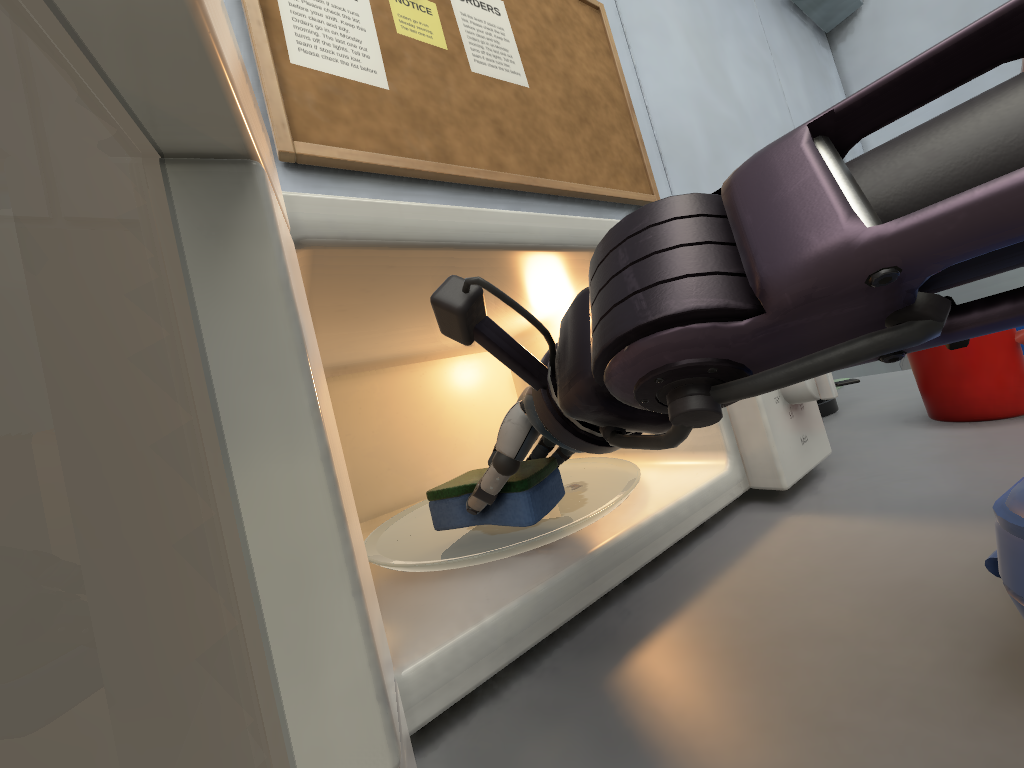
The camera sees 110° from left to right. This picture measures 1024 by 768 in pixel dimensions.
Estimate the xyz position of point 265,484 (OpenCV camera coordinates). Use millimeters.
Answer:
(-59, 24, 87)

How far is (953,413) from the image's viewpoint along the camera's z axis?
1.292 feet

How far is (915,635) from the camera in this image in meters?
0.160

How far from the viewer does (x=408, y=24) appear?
2.212 feet

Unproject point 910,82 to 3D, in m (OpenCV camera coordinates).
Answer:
(0.099, -0.075, 0.090)

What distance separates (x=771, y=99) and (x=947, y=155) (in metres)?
2.304

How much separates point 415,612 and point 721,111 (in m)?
1.835

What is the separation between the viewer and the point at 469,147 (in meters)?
0.697

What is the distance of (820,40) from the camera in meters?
2.355

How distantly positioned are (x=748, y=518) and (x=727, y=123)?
164.7cm

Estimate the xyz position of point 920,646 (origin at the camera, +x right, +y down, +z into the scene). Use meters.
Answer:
(0.174, 0.112, 0.154)

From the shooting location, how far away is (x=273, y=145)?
532 millimetres

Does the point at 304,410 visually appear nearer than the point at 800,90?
Yes

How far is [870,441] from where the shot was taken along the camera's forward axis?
0.409 meters

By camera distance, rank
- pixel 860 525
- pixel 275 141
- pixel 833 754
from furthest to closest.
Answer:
pixel 275 141, pixel 860 525, pixel 833 754

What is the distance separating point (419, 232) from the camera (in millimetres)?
204

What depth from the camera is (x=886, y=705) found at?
13.5 cm

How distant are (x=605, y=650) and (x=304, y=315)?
0.725 feet

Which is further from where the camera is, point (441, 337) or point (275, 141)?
point (275, 141)

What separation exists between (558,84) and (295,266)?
102.8cm

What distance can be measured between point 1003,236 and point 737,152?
1.724m

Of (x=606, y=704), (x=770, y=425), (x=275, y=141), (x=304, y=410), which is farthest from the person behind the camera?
(x=275, y=141)

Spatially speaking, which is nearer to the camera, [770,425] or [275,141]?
[770,425]
